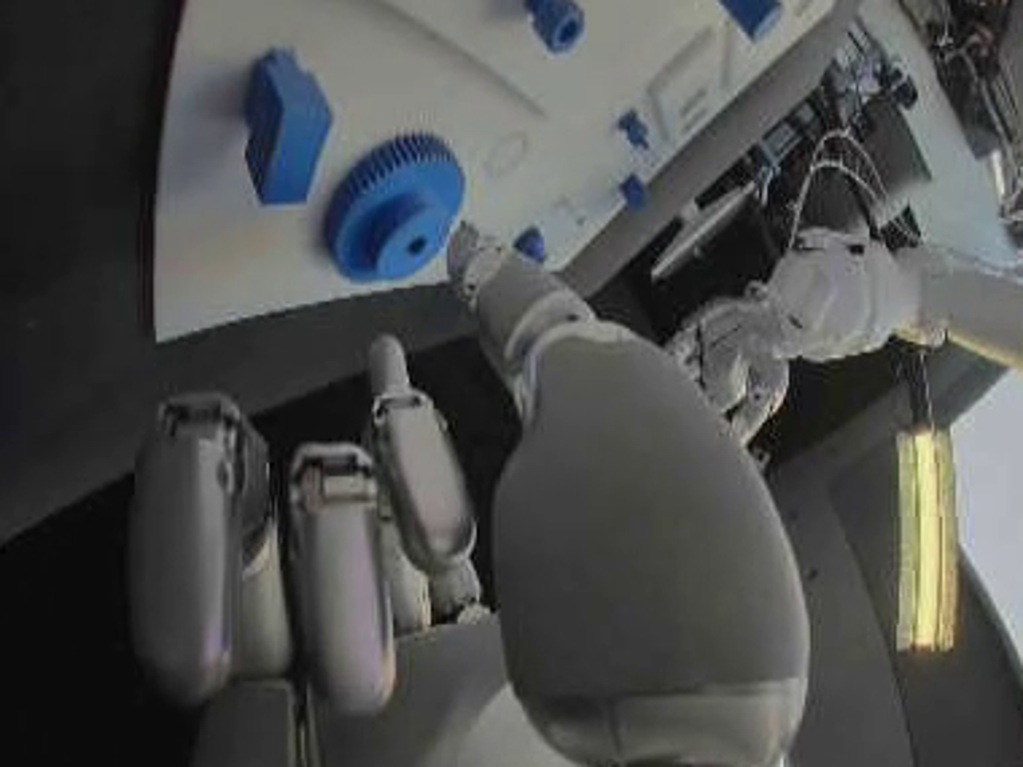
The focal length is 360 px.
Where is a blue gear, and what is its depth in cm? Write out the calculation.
Location: (394, 208)
Edges: (339, 265), (452, 153)
Size in the image = sqrt((452 - 339)^2 + (265 - 153)^2) = 159 px
True size ≈ 5.4 cm
Depth = focal length * true size / size in the image = 360 * 5.4 / 159 = 12.2 cm
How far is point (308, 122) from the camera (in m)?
0.062
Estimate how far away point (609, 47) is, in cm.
11.8
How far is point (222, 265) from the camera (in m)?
0.102
